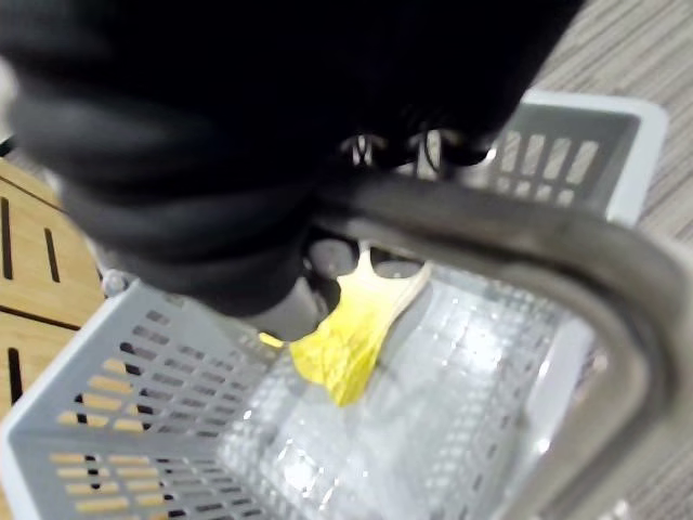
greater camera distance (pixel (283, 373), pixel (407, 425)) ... pixel (283, 373)
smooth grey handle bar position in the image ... (509, 245)
